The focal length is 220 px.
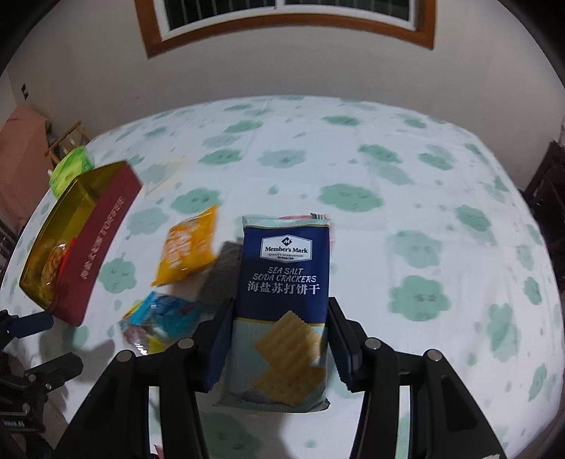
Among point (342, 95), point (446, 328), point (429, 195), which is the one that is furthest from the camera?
point (342, 95)

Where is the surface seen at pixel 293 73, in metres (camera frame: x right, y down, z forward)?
(0.077, -0.854, 0.834)

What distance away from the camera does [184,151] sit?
317mm

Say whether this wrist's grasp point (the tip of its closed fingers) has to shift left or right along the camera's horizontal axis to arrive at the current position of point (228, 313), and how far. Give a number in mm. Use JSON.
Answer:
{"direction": "left", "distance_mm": 24}

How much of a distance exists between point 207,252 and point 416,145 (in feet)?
1.214

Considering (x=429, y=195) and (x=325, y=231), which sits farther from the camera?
(x=429, y=195)

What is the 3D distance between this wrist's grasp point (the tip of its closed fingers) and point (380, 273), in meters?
0.102

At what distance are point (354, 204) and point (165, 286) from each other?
0.208 metres

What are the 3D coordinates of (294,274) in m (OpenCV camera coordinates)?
(0.008, 0.015, 0.105)

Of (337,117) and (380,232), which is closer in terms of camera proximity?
(380,232)

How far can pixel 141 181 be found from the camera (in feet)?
0.937

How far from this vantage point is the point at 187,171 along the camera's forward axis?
0.922 ft

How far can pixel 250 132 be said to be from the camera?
327mm

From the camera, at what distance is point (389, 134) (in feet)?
1.022

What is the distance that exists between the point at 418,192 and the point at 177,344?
28.7cm

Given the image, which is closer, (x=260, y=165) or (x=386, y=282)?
(x=386, y=282)

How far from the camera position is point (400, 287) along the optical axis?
0.548ft

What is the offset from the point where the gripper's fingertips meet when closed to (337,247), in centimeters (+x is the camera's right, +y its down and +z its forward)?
(5.3, -3.4, 6.5)

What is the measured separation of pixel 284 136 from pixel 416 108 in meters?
1.083

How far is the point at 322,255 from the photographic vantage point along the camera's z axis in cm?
10.8

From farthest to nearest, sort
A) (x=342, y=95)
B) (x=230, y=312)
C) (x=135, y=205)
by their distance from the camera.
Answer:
1. (x=342, y=95)
2. (x=135, y=205)
3. (x=230, y=312)

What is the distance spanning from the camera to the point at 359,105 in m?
0.390

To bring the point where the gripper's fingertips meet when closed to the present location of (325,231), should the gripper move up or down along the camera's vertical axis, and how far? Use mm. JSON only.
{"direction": "up", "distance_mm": 43}

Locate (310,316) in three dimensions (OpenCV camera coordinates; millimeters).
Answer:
(15, 33, 95)

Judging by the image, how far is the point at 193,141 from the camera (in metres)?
0.334

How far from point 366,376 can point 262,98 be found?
0.551 metres

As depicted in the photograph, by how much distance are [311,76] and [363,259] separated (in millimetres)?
1076
